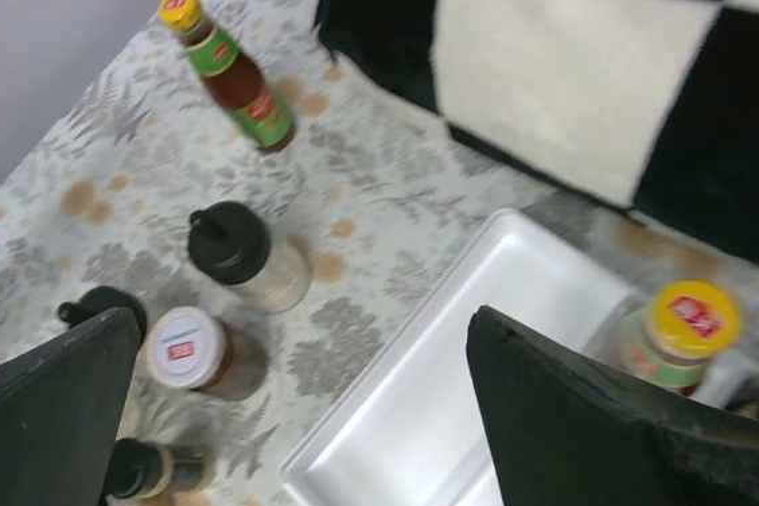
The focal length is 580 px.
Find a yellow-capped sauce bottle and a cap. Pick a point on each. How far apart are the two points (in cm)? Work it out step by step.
Yellow-capped sauce bottle: at (236, 84), depth ≈ 49.1 cm
Cap: at (228, 241), depth ≈ 43.2 cm
Offset across the image ≈ 13.3 cm
Depth offset = 49.1 - 43.2 = 5.9 cm
Straight-line distance = √(offset across the image² + depth offset²) = √(13.3² + 5.9²) = 14.5 cm
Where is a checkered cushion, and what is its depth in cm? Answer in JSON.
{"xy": [627, 47], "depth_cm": 29.7}
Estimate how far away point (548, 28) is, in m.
0.322
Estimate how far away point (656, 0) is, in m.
0.281
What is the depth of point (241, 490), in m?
0.479
